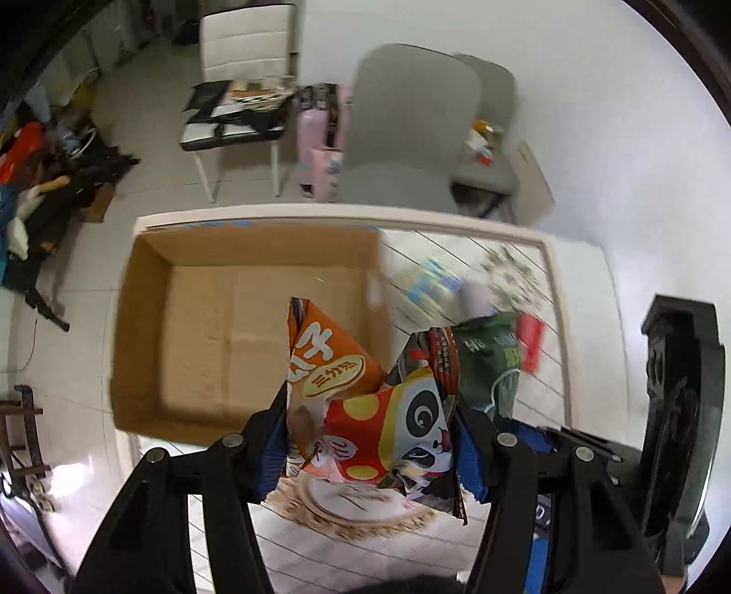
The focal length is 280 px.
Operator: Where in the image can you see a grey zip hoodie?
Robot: Not in view
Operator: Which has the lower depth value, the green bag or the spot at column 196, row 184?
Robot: green bag
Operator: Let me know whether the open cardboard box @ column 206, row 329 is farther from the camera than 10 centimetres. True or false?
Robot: True
